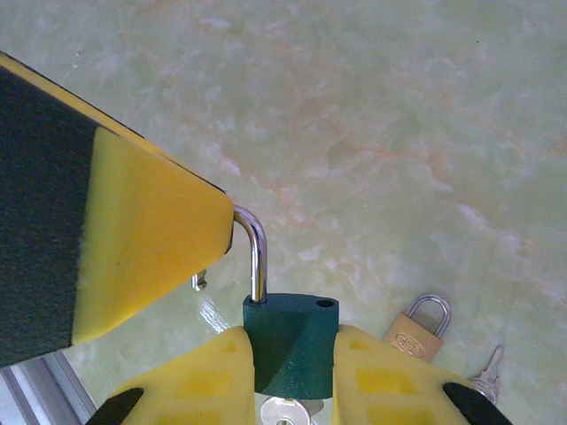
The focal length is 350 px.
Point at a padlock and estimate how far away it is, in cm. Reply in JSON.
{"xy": [406, 334], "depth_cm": 17.8}
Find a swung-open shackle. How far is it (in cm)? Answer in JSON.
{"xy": [244, 217], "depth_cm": 8.5}
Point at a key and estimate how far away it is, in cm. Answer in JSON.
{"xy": [485, 381], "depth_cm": 16.9}
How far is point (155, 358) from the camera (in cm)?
23.3
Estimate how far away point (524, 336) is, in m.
0.169
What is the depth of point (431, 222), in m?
0.193
